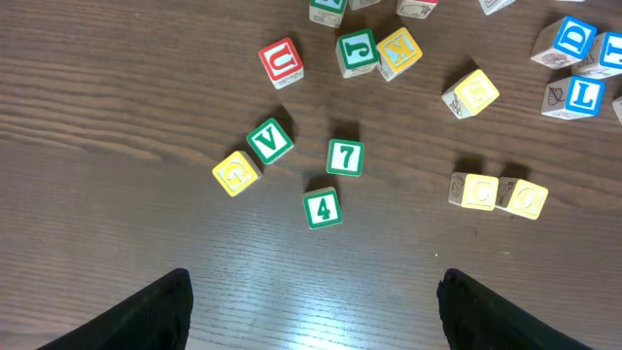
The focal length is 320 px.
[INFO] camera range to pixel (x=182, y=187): 30.7 cm.
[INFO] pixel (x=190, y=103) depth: 30.3 cm.
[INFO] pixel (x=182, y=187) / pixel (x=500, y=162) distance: 31.2 cm.
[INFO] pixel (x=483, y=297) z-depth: 7.2 cm.
